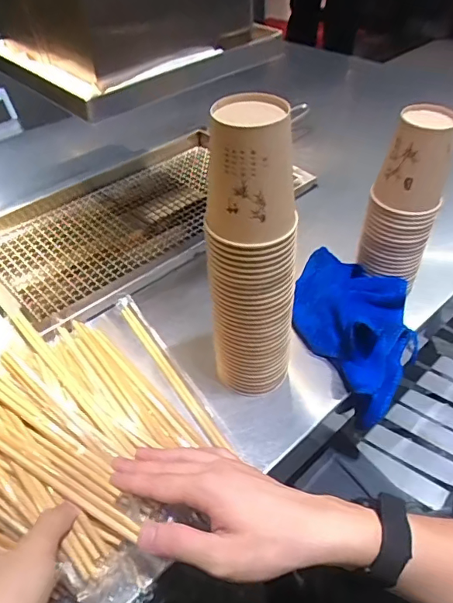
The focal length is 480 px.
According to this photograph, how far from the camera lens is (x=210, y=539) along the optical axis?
318mm

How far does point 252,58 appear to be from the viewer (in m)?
0.54

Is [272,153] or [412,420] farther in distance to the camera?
[412,420]

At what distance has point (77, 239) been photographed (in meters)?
0.69

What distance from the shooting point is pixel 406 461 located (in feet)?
2.34

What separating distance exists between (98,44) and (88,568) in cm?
92.8

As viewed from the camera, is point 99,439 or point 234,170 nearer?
point 234,170

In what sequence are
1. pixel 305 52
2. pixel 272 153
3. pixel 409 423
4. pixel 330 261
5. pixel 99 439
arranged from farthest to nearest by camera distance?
pixel 305 52, pixel 409 423, pixel 330 261, pixel 99 439, pixel 272 153

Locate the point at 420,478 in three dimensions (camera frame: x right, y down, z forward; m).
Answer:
(0.279, 0.255, 0.692)

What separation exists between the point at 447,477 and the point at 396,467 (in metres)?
0.07

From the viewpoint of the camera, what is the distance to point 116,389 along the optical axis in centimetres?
47.1

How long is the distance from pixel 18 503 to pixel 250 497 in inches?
7.28

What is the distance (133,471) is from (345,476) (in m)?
0.26

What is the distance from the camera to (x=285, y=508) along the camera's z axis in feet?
1.07

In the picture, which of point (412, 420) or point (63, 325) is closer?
point (63, 325)

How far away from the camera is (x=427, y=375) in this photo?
2.686ft

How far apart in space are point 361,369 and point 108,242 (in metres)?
0.40

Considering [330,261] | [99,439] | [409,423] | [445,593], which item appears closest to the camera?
[445,593]

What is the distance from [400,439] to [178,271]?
431 millimetres

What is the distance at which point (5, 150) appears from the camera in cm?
106.2

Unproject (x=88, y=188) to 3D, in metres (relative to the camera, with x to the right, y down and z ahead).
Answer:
(-0.225, -0.185, 0.786)

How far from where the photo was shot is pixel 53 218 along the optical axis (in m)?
0.73

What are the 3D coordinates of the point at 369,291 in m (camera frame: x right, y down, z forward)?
(0.164, -0.012, 0.551)
